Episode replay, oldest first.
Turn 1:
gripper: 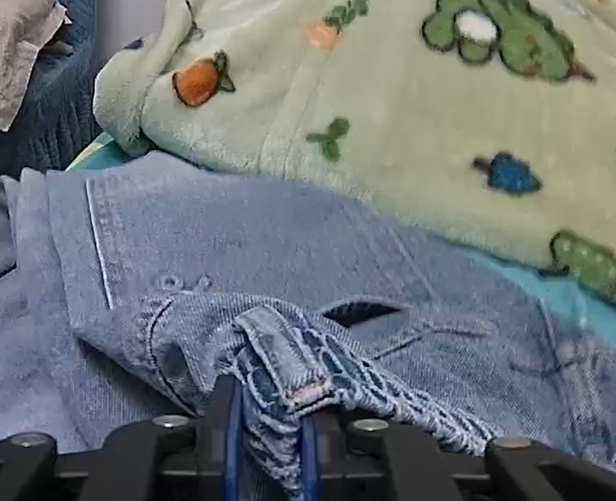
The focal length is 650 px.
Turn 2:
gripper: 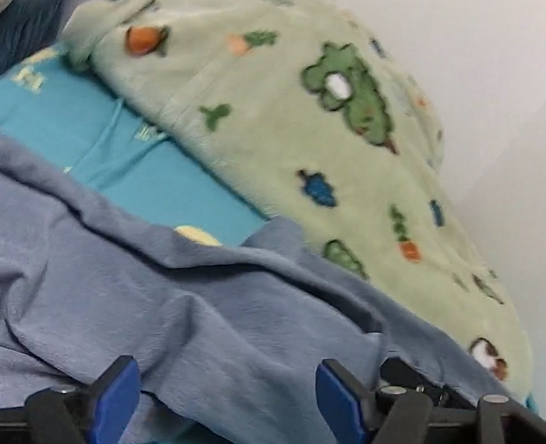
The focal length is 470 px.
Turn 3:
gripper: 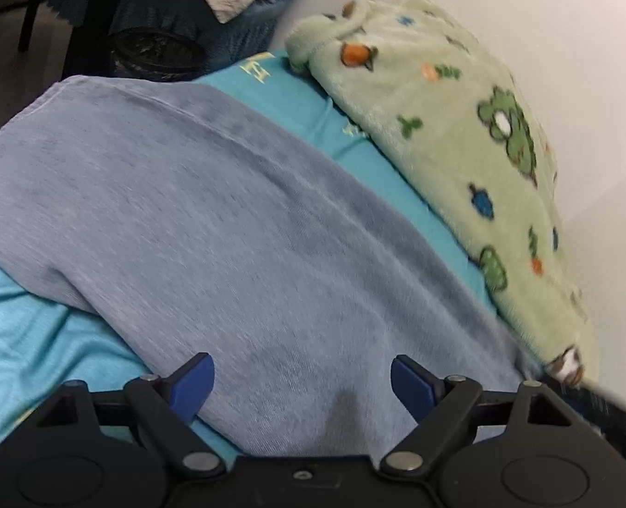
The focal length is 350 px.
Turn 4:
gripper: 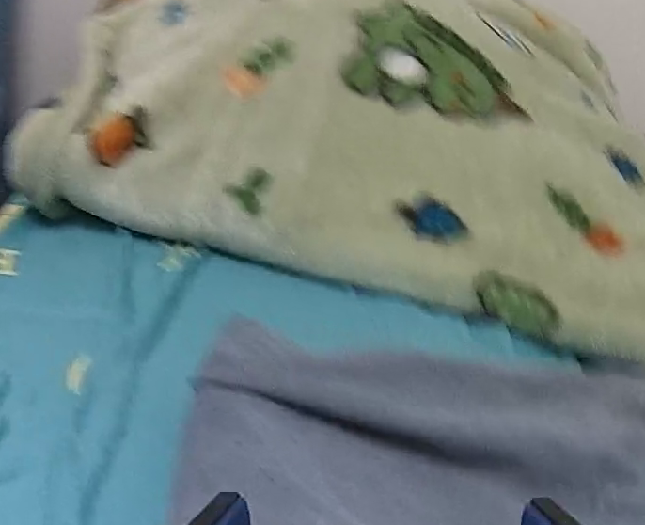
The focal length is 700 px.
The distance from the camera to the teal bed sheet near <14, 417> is 39.2 cm.
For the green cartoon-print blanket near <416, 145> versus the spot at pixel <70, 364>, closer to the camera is the spot at pixel <70, 364>.
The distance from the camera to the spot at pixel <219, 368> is 36.9 cm.
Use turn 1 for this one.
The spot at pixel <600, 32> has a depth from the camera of 68.7 cm.
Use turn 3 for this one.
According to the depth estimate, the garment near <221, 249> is 20.3 cm from the camera.
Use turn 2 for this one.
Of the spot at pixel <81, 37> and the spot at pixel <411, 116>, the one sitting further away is the spot at pixel <411, 116>.
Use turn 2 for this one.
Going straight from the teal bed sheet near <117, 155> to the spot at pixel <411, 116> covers 54.3 cm.
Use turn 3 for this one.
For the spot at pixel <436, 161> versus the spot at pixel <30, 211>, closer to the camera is the spot at pixel <30, 211>.
